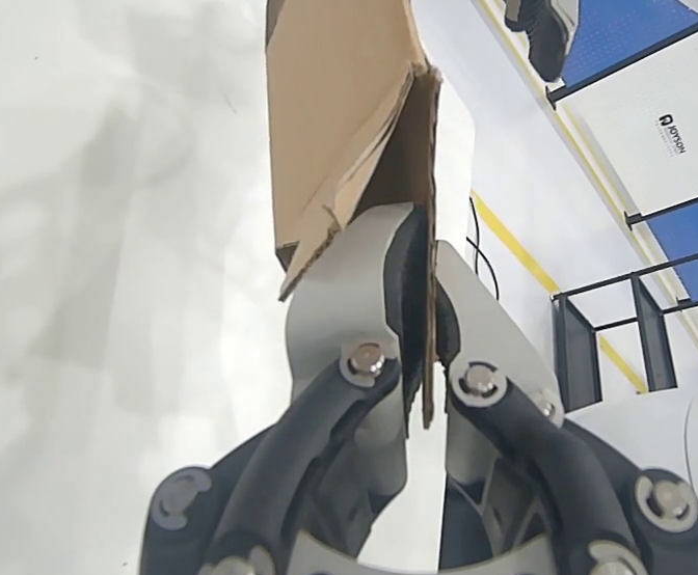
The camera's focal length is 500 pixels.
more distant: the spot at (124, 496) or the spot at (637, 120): The spot at (637, 120).
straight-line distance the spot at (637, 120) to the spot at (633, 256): 103 cm.
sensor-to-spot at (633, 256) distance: 350 cm.
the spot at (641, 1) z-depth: 258 cm.
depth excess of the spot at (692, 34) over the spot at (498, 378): 251 cm.
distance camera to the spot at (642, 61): 285 cm.
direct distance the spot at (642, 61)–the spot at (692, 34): 33 cm.
